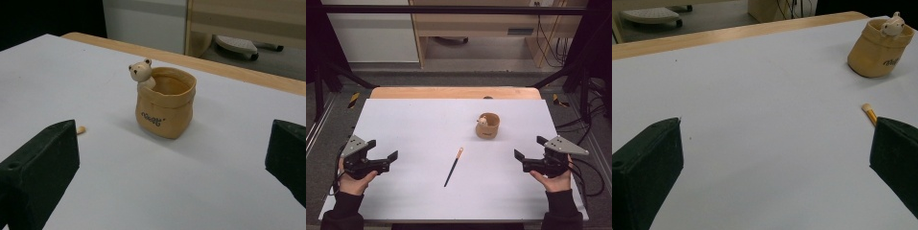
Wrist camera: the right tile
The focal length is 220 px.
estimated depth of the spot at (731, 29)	0.510 m
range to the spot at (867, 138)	0.286 m
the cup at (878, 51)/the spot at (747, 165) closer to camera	The spot at (747, 165)
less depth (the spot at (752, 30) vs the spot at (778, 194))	The spot at (778, 194)
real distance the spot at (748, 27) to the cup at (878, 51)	0.304 m
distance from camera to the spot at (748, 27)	0.527 m
